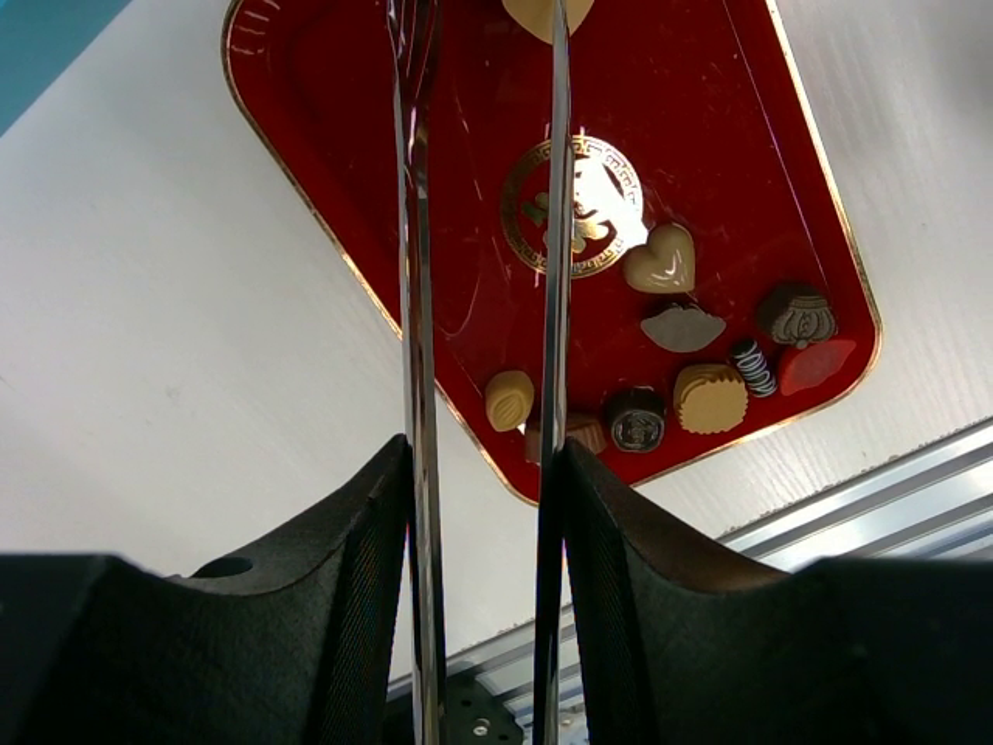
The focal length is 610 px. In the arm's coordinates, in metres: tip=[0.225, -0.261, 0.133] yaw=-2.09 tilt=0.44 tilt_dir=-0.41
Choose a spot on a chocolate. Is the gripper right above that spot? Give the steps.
Chocolate: at (636, 412)
Going straight down, the gripper lands at: (502, 298)
Offset right in the image ≈ 0.059 m
Offset up in the image ≈ -0.045 m
Image right, in the arm's axes = (cos(yaw), sin(yaw)) = (cos(-2.09), sin(-2.09)) = (-0.496, -0.868)
Image up, in the arm's axes = (-sin(yaw), cos(yaw)) = (0.868, -0.496)
Move = offset right × image right + offset up × image up = 0.059 × (-0.496, -0.868) + (-0.045) × (0.868, -0.496) = (-0.068, -0.029) m
New position = tip + move = (0.225, -0.261) + (-0.068, -0.029) = (0.157, -0.290) m
Length of the move = √((-0.068)² + (-0.029)²) = 0.074 m
Lined up (within 0.02 m)? 0.074 ≥ 0.02, so no
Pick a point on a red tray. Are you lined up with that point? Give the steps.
Red tray: at (688, 84)
Going straight down, the gripper lands at: (502, 298)
Offset right in the image ≈ 0.066 m
Offset up in the image ≈ 0.082 m
Image right, in the arm's axes = (cos(yaw), sin(yaw)) = (cos(-2.09), sin(-2.09)) = (-0.496, -0.868)
Image up, in the arm's axes = (-sin(yaw), cos(yaw)) = (0.868, -0.496)
Move = offset right × image right + offset up × image up = 0.066 × (-0.496, -0.868) + 0.082 × (0.868, -0.496) = (0.038, -0.098) m
New position = tip + move = (0.225, -0.261) + (0.038, -0.098) = (0.263, -0.359) m
Length of the move = √(0.038² + (-0.098)²) = 0.105 m
Lined up (within 0.02 m)? 0.105 ≥ 0.02, so no
